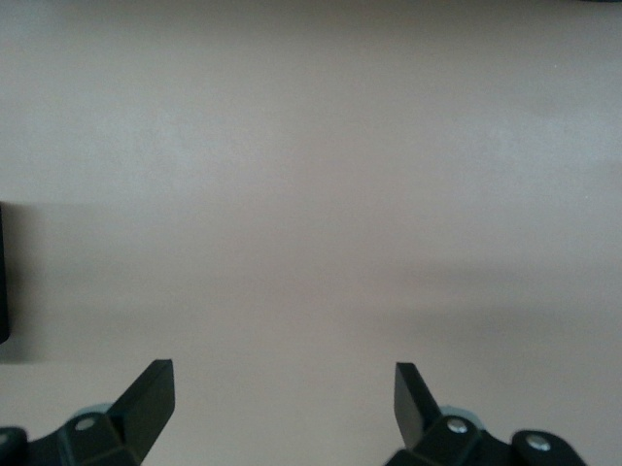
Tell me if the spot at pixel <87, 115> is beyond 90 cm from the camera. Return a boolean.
false

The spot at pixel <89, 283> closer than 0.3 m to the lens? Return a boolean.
false

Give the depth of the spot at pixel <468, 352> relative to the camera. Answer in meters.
0.576 m

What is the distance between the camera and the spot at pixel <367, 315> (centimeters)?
57.4 cm

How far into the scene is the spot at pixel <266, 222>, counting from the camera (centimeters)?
56.4 cm

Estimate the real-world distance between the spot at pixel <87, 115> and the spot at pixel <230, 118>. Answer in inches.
8.4 in

